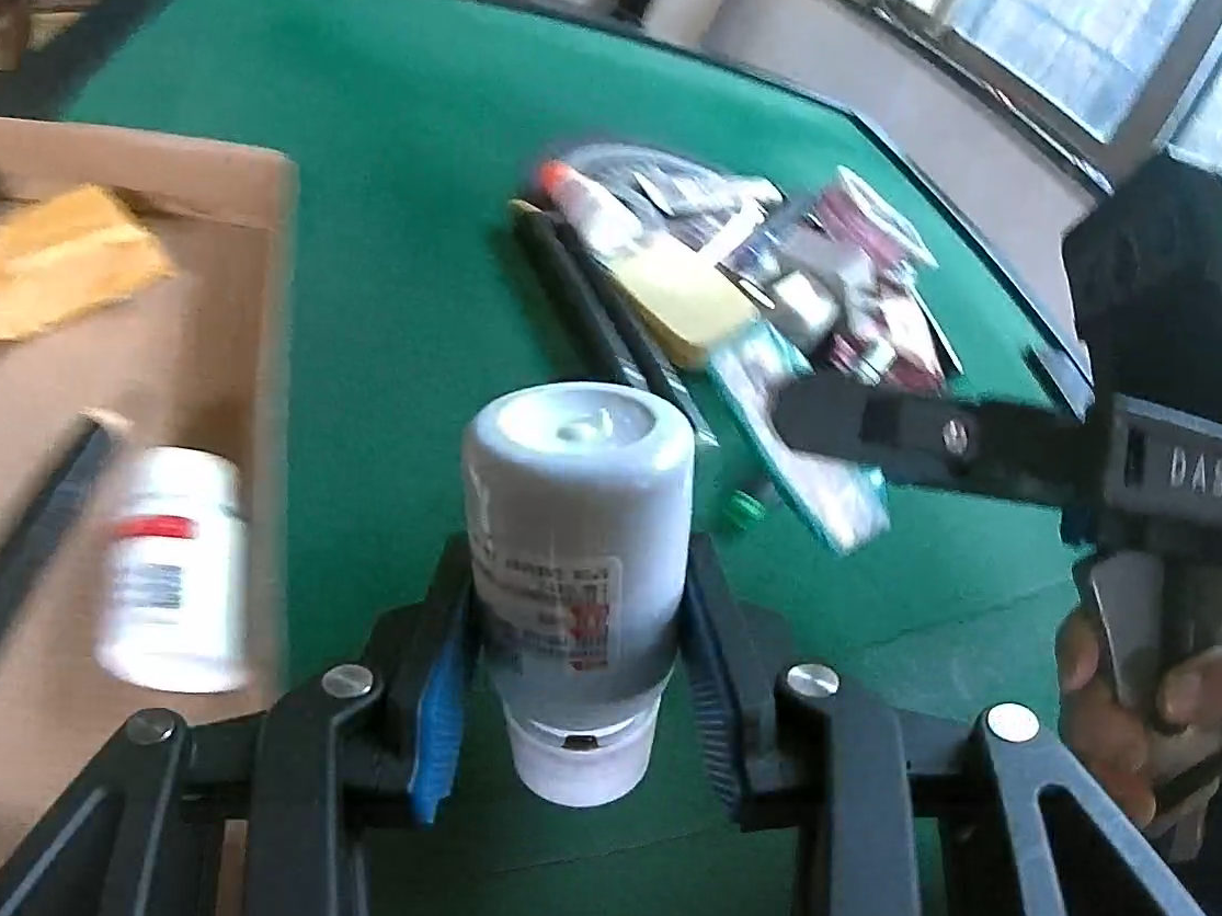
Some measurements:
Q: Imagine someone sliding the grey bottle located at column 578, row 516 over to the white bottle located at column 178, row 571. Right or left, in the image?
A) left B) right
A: A)
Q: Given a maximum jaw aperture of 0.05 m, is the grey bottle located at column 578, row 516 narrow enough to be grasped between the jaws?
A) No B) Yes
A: B)
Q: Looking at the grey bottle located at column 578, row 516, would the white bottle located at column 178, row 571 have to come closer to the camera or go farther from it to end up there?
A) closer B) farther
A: A)
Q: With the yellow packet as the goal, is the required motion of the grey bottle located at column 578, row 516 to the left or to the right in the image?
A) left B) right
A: A)
